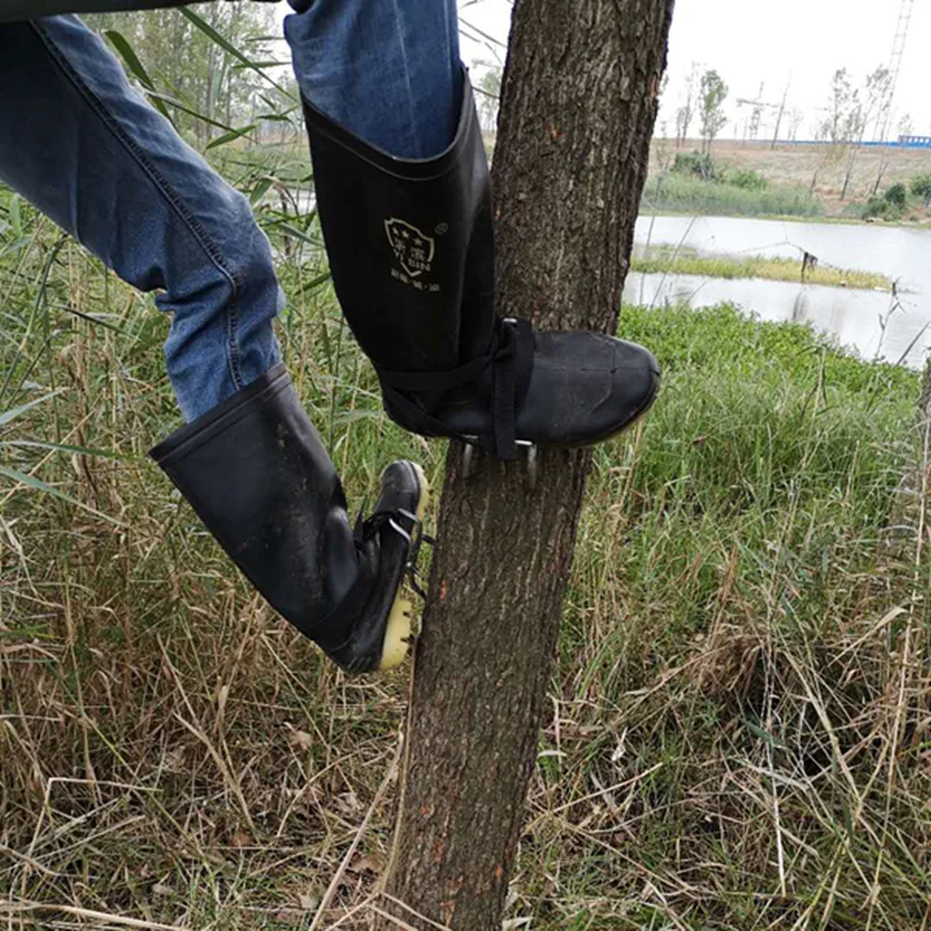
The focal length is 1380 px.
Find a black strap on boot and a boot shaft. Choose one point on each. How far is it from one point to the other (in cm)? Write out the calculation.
Black strap on boot: at (474, 371), depth ≈ 144.7 cm
Boot shaft: at (409, 244), depth ≈ 134.1 cm
Gap in the image plane ≈ 13.2 cm
Depth gap = 144.7 − 134.1 = 10.6 cm
Total distance = √(gap in the image plane² + depth gap²) = √(13.2² + 10.6²) = 16.9 cm
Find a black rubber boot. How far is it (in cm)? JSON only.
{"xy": [450, 304], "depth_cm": 138.1}
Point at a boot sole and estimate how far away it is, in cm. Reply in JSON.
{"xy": [402, 602], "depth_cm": 161.8}
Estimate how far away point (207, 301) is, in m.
1.496
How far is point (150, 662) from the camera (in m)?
2.070
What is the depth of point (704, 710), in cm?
221.3
